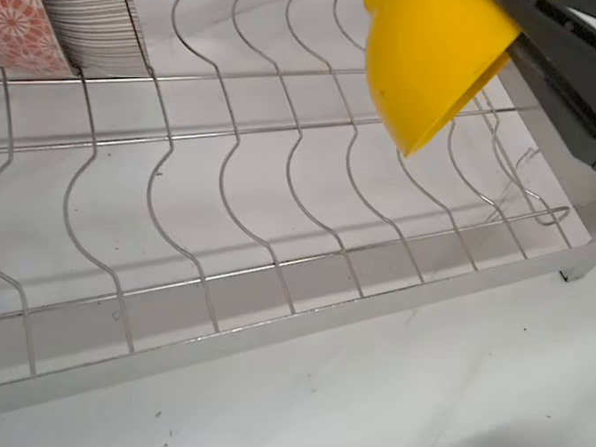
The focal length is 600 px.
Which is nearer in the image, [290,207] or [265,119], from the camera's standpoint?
[290,207]

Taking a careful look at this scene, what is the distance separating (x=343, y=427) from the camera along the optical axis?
31.8cm

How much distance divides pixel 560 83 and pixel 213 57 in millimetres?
287

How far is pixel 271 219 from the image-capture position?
36.8cm

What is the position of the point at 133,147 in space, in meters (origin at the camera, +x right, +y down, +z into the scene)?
(-0.095, -0.043, 0.368)

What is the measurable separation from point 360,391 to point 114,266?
0.146 meters

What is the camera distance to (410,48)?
7.82 inches

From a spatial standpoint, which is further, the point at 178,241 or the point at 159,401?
the point at 178,241

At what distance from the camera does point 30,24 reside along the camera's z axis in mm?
281

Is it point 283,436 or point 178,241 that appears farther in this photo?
point 178,241

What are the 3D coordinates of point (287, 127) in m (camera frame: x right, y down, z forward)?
(-0.005, -0.061, 0.400)

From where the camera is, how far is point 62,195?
0.345m

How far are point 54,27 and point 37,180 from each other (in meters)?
0.086

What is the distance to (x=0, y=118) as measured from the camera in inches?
14.14

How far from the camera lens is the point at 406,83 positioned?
0.205 meters

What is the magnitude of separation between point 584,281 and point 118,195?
31.4 centimetres

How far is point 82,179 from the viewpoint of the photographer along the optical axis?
352 mm
